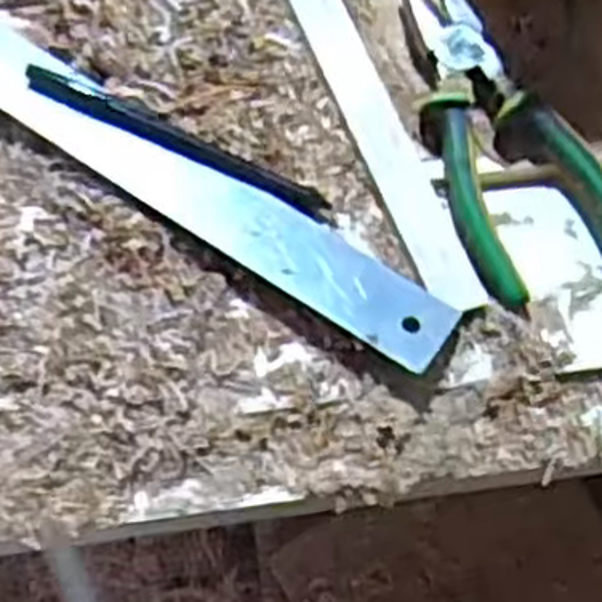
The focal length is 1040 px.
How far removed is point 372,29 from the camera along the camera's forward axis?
20.11 inches

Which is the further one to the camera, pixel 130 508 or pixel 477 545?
pixel 477 545

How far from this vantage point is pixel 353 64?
498 millimetres

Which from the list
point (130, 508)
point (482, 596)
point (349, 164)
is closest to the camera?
point (130, 508)

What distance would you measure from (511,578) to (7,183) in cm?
49.9

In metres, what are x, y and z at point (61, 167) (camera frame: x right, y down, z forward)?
(-0.108, -0.060, 0.475)

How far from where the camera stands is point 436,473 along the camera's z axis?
452 millimetres

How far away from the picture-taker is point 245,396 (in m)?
0.45

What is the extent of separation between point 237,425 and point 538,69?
226 millimetres

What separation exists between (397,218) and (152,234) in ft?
0.36

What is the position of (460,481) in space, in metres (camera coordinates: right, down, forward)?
(0.070, 0.079, 0.455)

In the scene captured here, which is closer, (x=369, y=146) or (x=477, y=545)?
(x=369, y=146)

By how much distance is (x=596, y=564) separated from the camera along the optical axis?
2.554 ft

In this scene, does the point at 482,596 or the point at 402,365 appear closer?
the point at 402,365

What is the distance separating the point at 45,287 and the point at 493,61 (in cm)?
22.8

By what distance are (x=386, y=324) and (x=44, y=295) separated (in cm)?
14.9

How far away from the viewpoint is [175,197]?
0.47 metres

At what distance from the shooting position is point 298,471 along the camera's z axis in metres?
0.45

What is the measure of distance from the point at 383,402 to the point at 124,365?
0.11 m

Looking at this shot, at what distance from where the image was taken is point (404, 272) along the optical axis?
46.9cm

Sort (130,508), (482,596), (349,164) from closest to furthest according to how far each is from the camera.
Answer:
(130,508) < (349,164) < (482,596)

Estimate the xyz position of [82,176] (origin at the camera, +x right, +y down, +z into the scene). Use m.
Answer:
(-0.098, -0.055, 0.471)

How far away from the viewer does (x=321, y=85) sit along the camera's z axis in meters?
0.50
